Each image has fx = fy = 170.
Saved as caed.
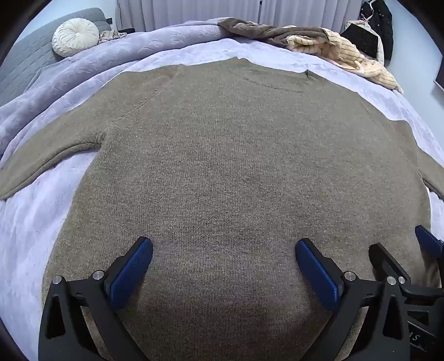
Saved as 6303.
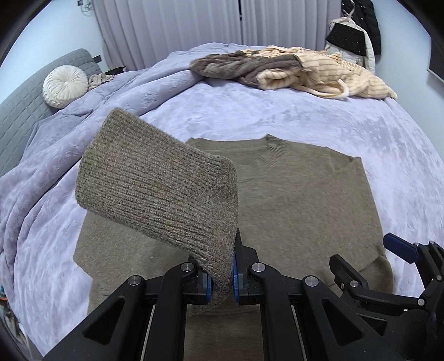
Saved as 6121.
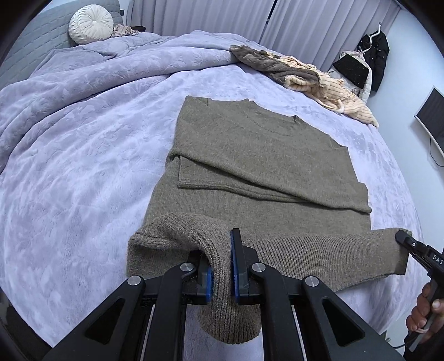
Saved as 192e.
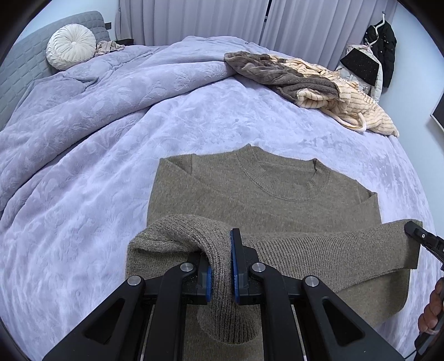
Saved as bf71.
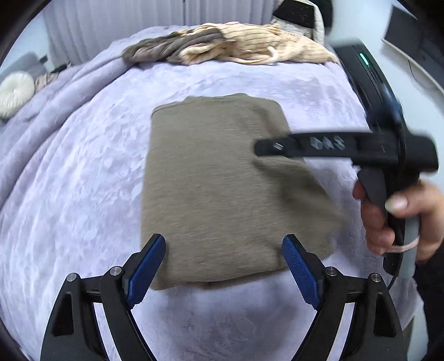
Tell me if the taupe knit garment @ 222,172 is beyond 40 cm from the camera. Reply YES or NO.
NO

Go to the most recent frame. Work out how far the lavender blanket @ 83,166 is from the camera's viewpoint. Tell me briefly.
Close to 23.4 cm.

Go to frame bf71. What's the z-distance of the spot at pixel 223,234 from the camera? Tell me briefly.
Roughly 14.3 cm.

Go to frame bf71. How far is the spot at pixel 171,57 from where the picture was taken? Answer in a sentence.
Its depth is about 38.2 cm.

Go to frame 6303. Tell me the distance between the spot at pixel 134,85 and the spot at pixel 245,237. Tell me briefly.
About 62.9 cm.

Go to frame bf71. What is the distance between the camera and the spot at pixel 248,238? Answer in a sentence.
The depth is 14.4 cm.

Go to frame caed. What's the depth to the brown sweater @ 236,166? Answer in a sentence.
The camera is 12.4 cm from the brown sweater @ 236,166.

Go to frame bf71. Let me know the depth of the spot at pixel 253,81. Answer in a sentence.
That's 32.3 cm.

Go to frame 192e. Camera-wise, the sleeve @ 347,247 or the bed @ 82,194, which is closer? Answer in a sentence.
The sleeve sits closer.

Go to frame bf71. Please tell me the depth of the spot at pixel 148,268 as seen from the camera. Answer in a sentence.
Its depth is about 8.5 cm.

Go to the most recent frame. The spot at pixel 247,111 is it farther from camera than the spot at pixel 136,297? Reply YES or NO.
YES

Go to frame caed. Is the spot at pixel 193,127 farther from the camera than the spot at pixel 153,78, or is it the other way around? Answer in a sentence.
The spot at pixel 153,78 is further away.

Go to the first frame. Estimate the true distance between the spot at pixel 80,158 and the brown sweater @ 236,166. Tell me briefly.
Looks like 15.5 cm.

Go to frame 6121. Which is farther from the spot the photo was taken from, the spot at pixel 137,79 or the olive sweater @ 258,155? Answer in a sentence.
The spot at pixel 137,79 lies farther out.

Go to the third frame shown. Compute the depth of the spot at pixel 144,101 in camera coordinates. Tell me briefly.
Around 32.0 cm.

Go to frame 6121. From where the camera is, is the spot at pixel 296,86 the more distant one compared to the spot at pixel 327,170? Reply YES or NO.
YES

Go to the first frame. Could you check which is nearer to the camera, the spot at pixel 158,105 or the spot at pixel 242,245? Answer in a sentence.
The spot at pixel 242,245 is closer to the camera.

